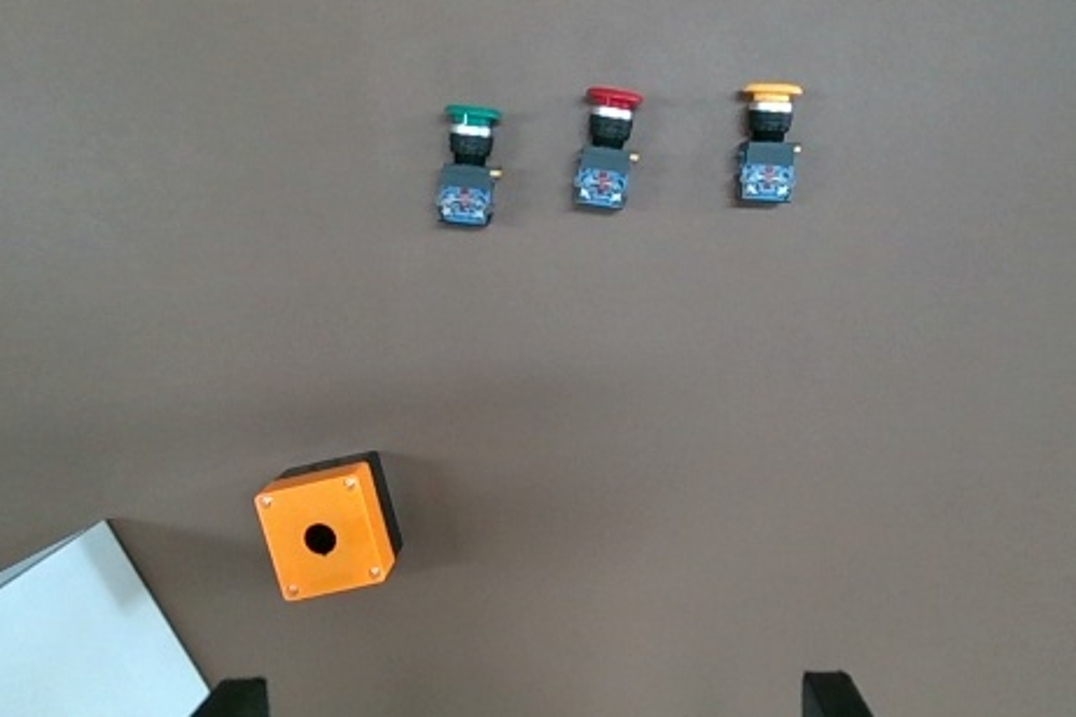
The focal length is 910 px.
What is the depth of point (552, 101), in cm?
61.8
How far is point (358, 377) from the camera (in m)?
0.649
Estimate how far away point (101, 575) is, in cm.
62.8
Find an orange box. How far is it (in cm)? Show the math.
Position in the image: (327, 519)
Edge pixels: (313, 465), (346, 589)
Size in the image = √((346 − 313)² + (589 − 465)²) = 128 px
Real size ≈ 8.7 cm
Distance = focal length × real size ÷ size in the image = 910 × 8.7 ÷ 128 = 61.9 cm
